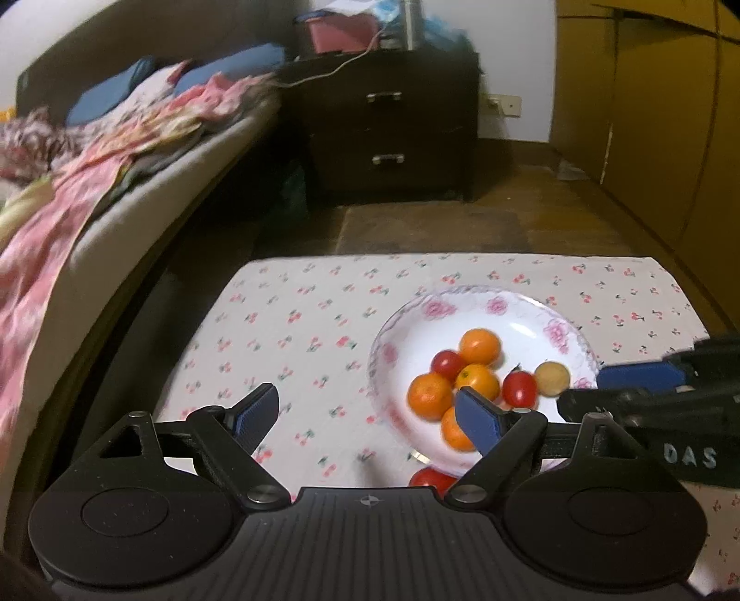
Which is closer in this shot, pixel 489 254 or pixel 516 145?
pixel 489 254

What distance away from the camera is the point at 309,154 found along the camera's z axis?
96.7 cm

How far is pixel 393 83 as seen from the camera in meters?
0.811

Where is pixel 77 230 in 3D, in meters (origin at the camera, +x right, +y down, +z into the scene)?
(-0.266, -0.074, 0.226)

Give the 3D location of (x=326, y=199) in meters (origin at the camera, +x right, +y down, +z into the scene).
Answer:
(-0.138, -0.363, 1.074)

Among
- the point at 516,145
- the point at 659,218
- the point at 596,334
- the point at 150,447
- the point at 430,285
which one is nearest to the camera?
the point at 150,447

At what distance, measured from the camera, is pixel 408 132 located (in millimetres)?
918

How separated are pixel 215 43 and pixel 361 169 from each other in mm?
754

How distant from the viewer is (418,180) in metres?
1.026

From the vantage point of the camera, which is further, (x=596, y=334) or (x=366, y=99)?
(x=366, y=99)

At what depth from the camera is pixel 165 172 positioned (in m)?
0.353

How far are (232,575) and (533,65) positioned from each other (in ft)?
5.182

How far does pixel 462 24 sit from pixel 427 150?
629 mm

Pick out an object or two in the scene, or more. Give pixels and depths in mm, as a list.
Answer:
- white flowered plate (384, 333): 283 mm
- dark two-drawer nightstand (393, 125): 901 mm
- cloth (301, 333): 335 mm

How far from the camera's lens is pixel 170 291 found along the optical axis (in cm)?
35.4

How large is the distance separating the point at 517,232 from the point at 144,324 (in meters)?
0.495

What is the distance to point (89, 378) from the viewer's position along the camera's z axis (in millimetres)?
223

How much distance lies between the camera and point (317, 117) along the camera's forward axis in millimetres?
884
